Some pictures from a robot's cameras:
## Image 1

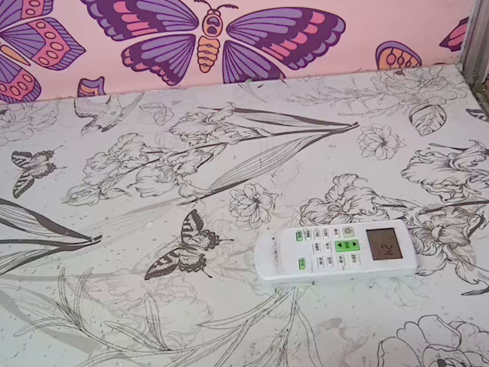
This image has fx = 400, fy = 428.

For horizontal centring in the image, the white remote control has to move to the left.
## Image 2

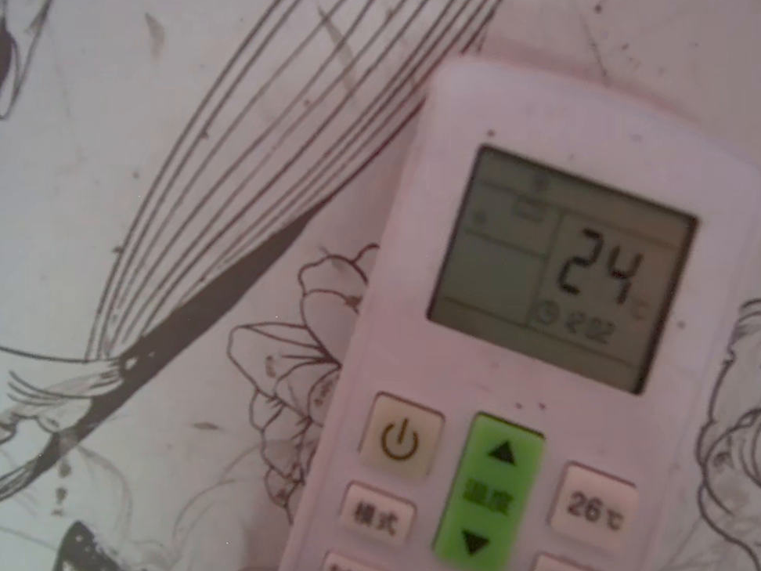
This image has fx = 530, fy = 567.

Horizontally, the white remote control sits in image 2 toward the right.
